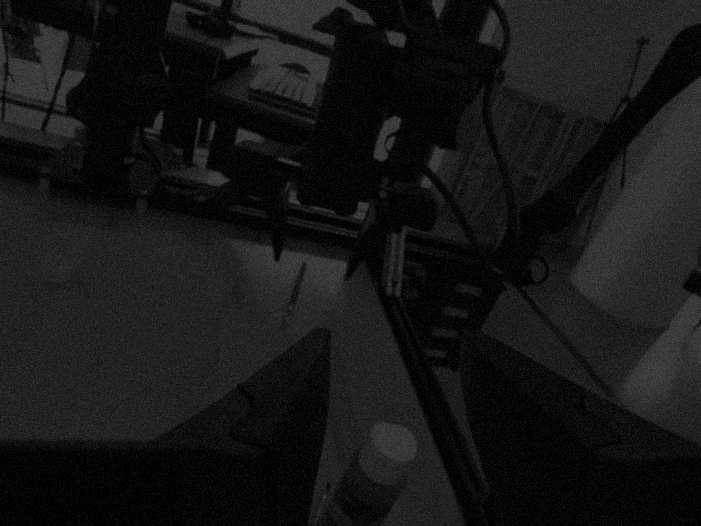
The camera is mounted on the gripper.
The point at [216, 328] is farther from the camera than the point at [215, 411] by fifteen inches.
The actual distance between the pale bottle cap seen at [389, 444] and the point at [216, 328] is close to ten inches.
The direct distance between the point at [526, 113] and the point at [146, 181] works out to one hundred thirty inches.
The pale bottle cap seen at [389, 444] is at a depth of ten inches.
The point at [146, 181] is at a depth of twenty-four inches.
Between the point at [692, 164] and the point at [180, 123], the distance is one hundred eighteen inches.
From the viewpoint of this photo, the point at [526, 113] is one hundred thirty-three inches away.
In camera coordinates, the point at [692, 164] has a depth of one hundred nine inches.
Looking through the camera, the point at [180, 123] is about thirty-eight inches away.
